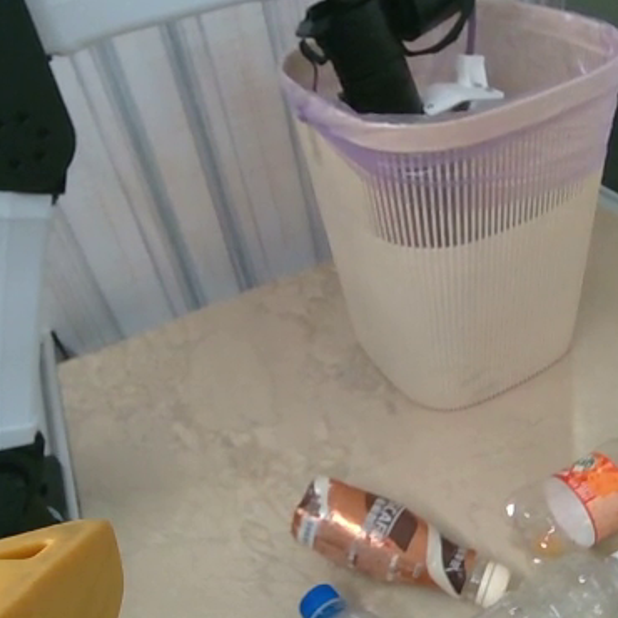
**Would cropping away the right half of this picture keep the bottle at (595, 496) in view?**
No.

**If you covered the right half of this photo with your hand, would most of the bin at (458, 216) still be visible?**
No.

